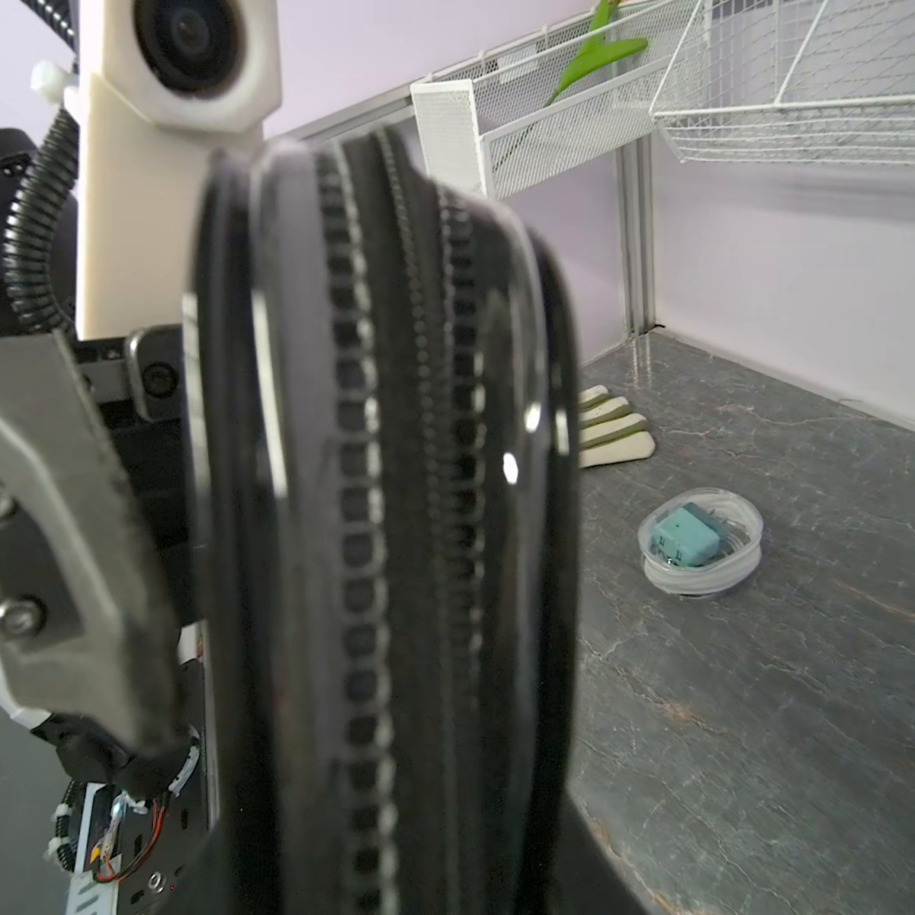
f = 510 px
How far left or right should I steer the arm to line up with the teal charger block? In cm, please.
25.1cm to the right
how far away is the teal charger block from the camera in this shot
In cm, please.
44.3cm
